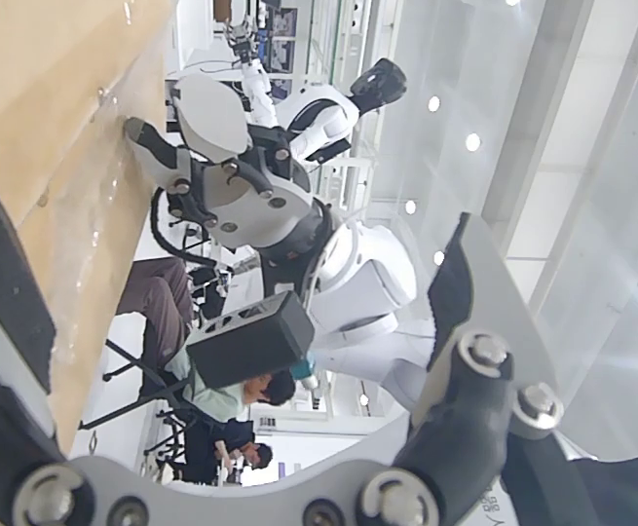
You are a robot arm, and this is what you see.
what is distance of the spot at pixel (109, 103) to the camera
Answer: 20.3 cm
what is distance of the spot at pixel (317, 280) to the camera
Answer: 35.4 cm
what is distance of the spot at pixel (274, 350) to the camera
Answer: 26.0 cm
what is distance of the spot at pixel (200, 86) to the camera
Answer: 26.9 cm
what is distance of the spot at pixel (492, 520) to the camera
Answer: 47.6 cm
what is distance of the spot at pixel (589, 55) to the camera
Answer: 477.8 cm
